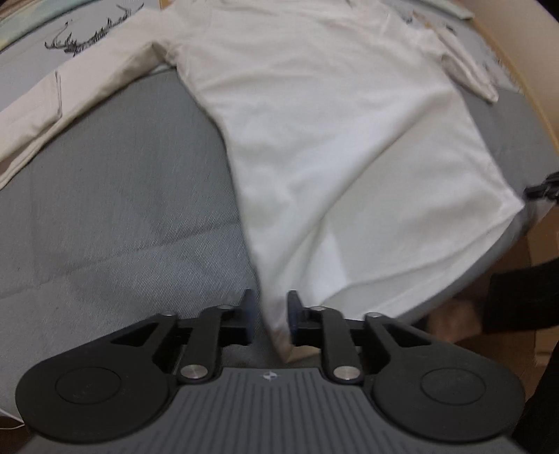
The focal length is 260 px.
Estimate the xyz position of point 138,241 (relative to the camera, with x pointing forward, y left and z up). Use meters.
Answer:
(0.178, 0.102, -0.006)

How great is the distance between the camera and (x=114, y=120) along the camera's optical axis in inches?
7.44

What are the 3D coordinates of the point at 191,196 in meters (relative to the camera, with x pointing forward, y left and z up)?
(0.194, 0.063, 0.029)

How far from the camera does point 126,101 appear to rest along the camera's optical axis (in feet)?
0.64

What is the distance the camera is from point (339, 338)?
0.08 meters

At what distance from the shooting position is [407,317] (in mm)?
201

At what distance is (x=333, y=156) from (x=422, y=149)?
0.12 meters

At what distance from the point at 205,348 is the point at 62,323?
0.568 feet

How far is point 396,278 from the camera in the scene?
0.21 metres

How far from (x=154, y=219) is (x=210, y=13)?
269 mm

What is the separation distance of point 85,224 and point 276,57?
24.7cm

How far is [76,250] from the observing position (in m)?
0.17

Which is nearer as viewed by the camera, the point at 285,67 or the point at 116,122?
the point at 116,122

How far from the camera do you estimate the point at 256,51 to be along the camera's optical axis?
0.760 ft

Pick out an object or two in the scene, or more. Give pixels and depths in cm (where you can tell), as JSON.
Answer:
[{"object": "white long-sleeved shirt", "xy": [332, 140], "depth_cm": 22.4}, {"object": "dark-clothed person", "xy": [517, 297]}]

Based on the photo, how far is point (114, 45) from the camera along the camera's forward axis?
7.81 inches

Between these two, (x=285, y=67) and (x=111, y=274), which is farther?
(x=285, y=67)

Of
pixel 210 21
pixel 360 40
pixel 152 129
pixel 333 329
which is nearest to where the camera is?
pixel 333 329
